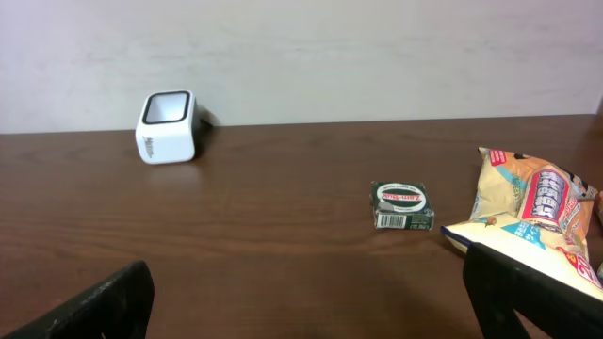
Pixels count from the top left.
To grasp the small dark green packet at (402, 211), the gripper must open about 7 centimeters.
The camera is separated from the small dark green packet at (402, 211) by 34 centimeters.
